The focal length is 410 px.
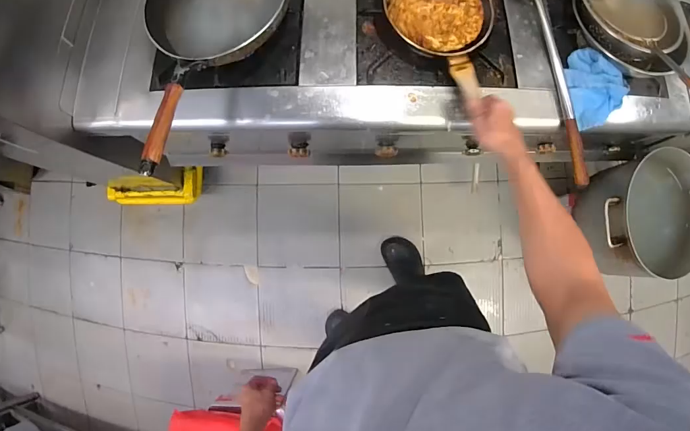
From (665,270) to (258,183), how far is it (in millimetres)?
1311

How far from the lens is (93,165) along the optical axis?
4.118 feet

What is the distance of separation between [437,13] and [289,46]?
10.96 inches

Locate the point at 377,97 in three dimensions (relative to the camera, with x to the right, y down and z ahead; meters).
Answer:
(0.121, -0.451, 1.498)

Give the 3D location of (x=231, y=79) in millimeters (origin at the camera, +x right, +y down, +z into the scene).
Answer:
(-211, -242, 690)

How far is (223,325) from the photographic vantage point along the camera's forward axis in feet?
4.53

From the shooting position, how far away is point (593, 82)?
624 millimetres

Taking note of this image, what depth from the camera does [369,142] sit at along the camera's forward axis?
0.81 metres

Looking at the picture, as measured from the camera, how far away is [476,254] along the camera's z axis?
1397 millimetres

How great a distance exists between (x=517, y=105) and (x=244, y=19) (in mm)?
521

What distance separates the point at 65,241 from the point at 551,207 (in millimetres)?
1700

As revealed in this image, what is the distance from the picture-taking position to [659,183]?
897 millimetres

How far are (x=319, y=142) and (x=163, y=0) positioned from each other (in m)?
0.43

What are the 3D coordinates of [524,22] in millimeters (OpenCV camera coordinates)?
(358, -376, 683)

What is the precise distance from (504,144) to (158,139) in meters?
0.49

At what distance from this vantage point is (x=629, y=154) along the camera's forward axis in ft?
2.92

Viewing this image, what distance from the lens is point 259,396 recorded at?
2.187 ft

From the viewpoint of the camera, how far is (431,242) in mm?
1429
